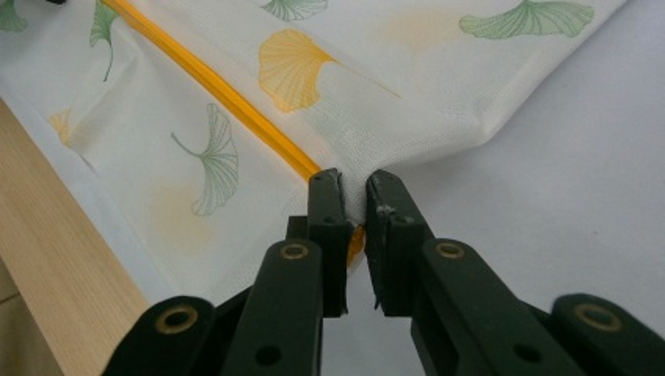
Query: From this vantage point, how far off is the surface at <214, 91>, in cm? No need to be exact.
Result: 18 cm
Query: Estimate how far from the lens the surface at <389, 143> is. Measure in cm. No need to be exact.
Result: 12 cm
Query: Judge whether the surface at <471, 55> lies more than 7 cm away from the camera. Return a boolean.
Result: true
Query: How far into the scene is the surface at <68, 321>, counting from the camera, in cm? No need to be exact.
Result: 21 cm
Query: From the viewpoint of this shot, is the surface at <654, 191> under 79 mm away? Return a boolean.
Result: false
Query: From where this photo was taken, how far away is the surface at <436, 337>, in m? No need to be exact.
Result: 0.07 m
